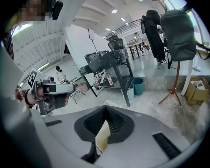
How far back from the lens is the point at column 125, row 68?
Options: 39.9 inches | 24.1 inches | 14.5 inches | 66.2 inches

66.2 inches

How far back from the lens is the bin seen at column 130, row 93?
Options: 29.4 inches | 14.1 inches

29.4 inches

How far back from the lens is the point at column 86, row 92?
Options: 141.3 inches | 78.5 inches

78.5 inches

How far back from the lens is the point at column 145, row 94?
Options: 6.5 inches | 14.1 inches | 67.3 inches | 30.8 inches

30.8 inches

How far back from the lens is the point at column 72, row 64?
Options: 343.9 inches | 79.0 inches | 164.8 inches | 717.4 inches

164.8 inches

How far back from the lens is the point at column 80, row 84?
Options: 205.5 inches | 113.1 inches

113.1 inches

